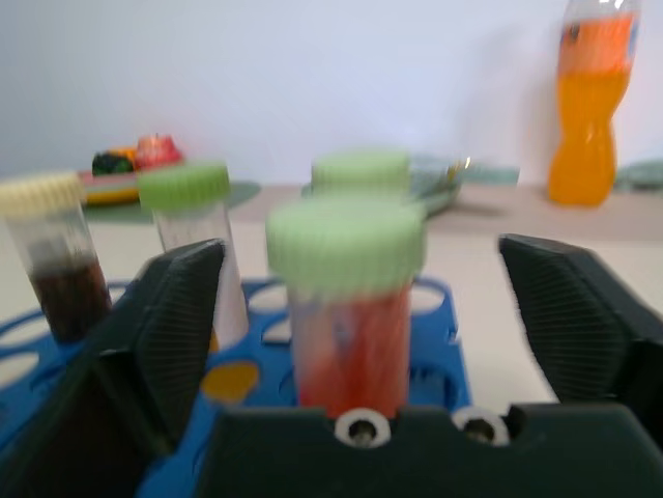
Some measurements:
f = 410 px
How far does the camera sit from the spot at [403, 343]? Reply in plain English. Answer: The spot at [403, 343] sits 0.099 metres from the camera.
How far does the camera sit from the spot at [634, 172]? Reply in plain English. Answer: The spot at [634, 172] sits 0.446 metres from the camera.
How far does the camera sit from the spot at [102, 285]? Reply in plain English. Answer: The spot at [102, 285] sits 0.186 metres from the camera.
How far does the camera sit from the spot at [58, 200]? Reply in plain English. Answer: The spot at [58, 200] sits 0.161 metres from the camera.
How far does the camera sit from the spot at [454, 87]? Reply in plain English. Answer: The spot at [454, 87] sits 0.506 metres from the camera.
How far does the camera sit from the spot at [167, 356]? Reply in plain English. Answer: The spot at [167, 356] sits 0.068 metres from the camera.
